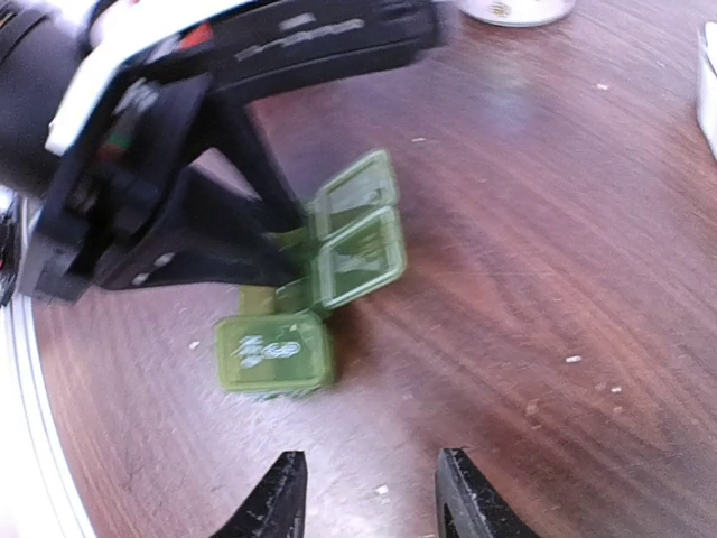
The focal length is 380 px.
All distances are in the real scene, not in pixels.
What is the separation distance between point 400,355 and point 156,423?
0.142m

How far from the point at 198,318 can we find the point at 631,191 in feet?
0.749

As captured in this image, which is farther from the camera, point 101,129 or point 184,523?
point 184,523

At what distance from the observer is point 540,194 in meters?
0.158

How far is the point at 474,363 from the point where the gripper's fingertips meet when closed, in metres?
0.066

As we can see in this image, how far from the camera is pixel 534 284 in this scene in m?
0.145

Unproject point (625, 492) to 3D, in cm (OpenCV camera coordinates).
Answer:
(9.8, 8.5, 10.1)

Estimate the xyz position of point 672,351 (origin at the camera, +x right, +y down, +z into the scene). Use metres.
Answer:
(0.123, 0.034, 0.114)

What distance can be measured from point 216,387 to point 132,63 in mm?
153

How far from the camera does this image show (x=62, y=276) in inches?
3.42

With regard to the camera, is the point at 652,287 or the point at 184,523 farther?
the point at 184,523

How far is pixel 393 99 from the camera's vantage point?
209 millimetres

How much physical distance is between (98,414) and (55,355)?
0.088 meters

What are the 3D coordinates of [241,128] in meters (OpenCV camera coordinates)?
(-0.043, -0.049, 0.124)

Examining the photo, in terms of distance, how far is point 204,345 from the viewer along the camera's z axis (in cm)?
18.6

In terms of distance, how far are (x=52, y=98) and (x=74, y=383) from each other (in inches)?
9.13

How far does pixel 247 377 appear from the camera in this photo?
0.422 feet

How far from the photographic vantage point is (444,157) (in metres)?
0.182

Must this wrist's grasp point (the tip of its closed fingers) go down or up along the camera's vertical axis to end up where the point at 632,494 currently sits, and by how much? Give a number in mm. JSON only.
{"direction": "down", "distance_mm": 31}

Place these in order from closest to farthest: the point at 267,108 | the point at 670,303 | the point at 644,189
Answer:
1. the point at 670,303
2. the point at 644,189
3. the point at 267,108

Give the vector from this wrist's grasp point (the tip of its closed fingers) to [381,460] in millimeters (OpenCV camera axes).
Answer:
(5, 22, 46)

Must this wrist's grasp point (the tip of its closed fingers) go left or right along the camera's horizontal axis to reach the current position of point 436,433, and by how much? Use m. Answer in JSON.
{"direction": "right", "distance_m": 0.026}

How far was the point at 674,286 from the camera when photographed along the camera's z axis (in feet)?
0.402

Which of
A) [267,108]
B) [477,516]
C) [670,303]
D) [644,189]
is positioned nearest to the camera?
[477,516]

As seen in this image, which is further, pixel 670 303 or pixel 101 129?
pixel 670 303

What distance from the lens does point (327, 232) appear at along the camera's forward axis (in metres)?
0.154

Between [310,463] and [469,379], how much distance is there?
0.075 m
